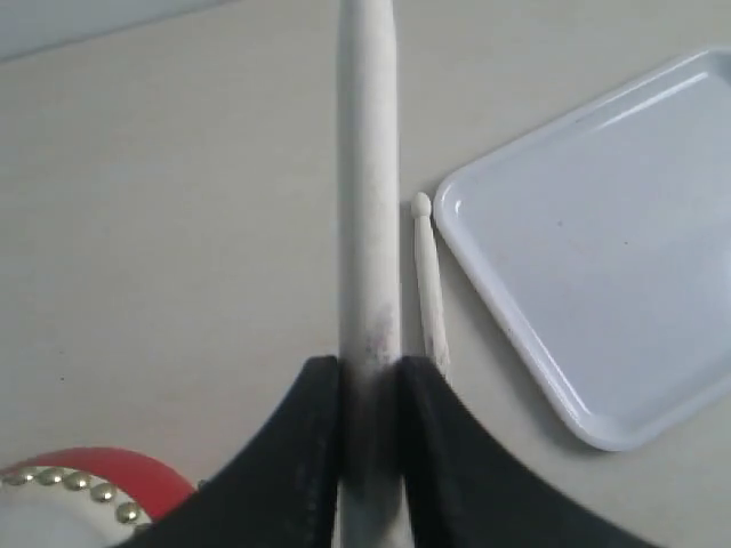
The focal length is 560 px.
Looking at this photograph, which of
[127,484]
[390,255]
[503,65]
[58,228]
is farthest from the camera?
[503,65]

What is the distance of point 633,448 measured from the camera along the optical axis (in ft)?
1.061

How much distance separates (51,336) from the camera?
13.74 inches

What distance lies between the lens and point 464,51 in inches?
16.57

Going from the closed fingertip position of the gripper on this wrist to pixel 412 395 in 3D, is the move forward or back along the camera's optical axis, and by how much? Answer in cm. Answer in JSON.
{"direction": "back", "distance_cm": 2.2}

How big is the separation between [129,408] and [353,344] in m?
0.276

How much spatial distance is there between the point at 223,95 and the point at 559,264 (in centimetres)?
26.2

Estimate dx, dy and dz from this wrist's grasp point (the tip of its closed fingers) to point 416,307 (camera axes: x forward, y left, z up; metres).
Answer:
(0.234, -0.032, -0.006)

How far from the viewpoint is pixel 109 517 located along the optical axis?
221 millimetres

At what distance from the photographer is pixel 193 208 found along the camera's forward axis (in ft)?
1.240

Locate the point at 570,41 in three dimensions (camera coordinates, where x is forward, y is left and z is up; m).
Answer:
(0.424, -0.155, 0.155)

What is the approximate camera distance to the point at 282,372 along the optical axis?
1.116 feet

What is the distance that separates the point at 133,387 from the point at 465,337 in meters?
0.203

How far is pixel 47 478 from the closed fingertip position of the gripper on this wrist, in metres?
0.176

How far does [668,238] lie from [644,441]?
0.428ft

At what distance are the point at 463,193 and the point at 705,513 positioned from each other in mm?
230

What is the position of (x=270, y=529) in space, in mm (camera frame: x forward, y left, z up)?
(61, 10, -30)

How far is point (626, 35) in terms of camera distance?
16.76 inches

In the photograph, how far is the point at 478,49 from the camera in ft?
1.384

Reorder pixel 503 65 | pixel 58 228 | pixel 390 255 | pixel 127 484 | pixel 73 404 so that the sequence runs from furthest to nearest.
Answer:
pixel 503 65 > pixel 58 228 > pixel 73 404 > pixel 127 484 > pixel 390 255

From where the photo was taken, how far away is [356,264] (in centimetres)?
10.8

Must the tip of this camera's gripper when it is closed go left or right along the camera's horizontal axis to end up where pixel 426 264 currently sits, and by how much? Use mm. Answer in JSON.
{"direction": "right", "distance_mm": 39}

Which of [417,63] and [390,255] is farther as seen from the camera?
[417,63]

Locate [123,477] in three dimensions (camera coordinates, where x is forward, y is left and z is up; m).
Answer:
(0.244, 0.103, -0.099)

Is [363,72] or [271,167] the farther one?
[271,167]

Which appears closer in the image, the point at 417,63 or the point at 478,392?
the point at 478,392

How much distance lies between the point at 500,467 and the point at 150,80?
0.409 m
